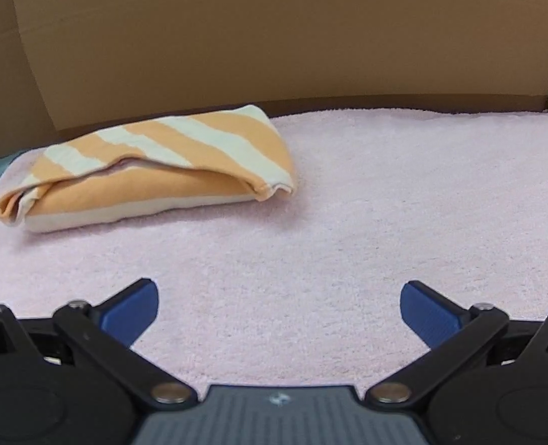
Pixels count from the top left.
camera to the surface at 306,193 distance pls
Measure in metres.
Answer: Estimated at 0.302 metres.
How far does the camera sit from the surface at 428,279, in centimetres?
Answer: 21.8 centimetres from the camera.
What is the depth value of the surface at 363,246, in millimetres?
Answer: Its depth is about 249 millimetres.
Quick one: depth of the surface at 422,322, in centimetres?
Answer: Estimated at 12.3 centimetres.
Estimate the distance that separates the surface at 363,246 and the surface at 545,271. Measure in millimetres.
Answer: Just about 132 millimetres.
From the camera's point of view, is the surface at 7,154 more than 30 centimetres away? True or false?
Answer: true
